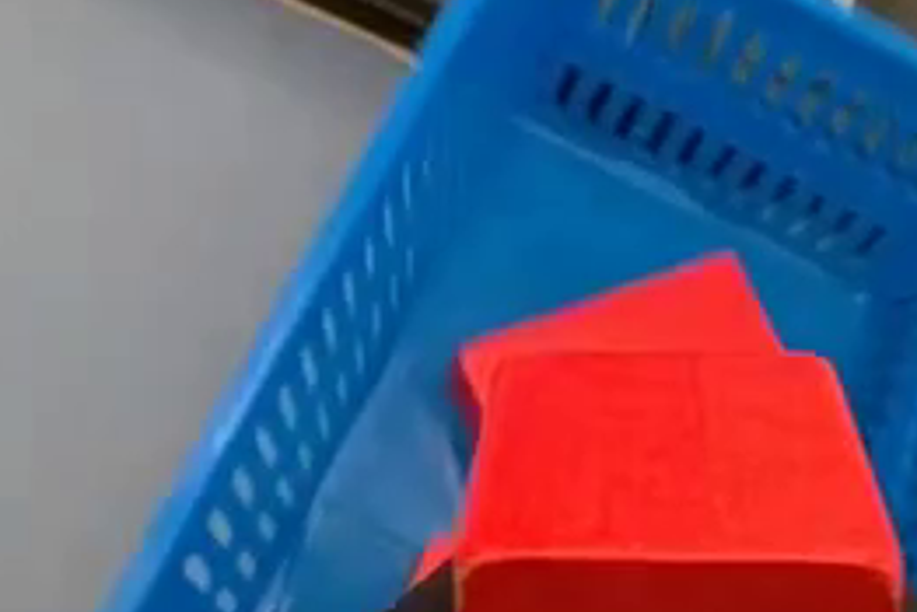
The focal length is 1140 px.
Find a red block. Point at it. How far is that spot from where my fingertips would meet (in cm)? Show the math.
Where the fingertips would meet: at (650, 596), depth ≈ 10.9 cm
Red block: at (666, 592), depth ≈ 7.9 cm
Ahead = object depth - fingertip depth = 7.9 - 10.9 = -3.0 cm
Right of the fingertips ≈ -0.2 cm
Down from the fingertips ≈ -0.5 cm
Total distance = √(ahead² + right² + down²) = √((-3.0)² + (-0.2)² + (-0.5)²) = 3.0 cm
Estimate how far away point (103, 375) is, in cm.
20.5
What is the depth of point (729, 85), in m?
0.216
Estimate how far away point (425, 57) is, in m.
0.177
